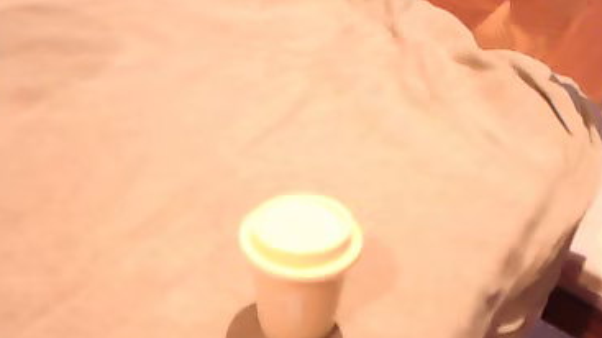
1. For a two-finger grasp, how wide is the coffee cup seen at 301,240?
approximately 3.1 cm
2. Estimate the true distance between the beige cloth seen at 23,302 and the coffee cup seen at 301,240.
approximately 9.7 cm
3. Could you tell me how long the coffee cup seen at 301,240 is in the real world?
approximately 4.6 cm
